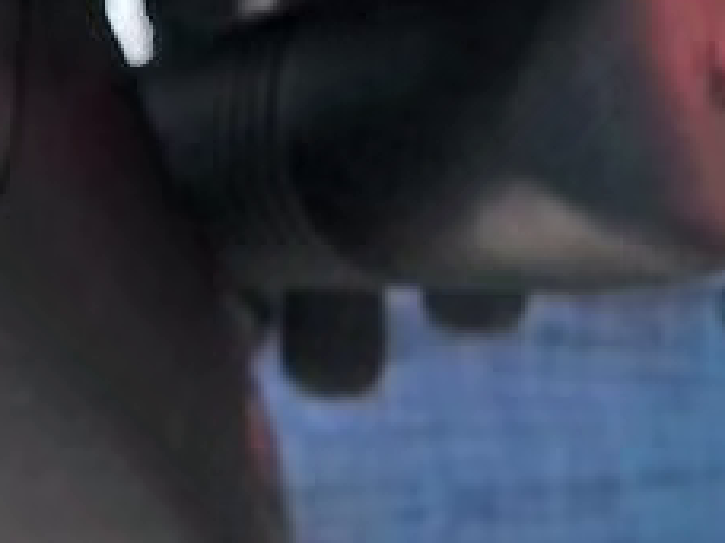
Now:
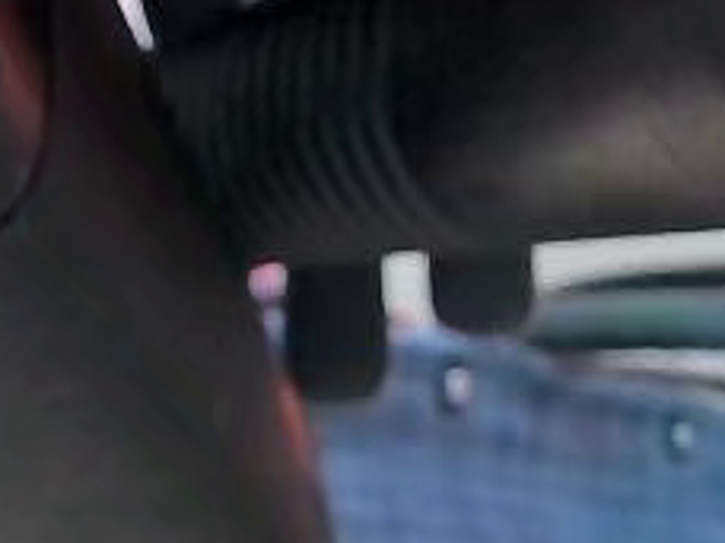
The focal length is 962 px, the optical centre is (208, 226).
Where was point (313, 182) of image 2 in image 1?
moved
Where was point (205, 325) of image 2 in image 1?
on the gripper
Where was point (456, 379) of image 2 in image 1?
hidden
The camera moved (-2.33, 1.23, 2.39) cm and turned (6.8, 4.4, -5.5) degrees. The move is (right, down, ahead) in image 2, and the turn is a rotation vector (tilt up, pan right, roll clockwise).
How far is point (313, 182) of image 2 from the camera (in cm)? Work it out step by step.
Match in image 1: it moved, so can't triangulate
Estimated depth ≈ 8.0 cm
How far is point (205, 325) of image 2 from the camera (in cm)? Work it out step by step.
Match in image 1: it moves with the camera, so can't triangulate
Estimated depth ≈ 7.7 cm
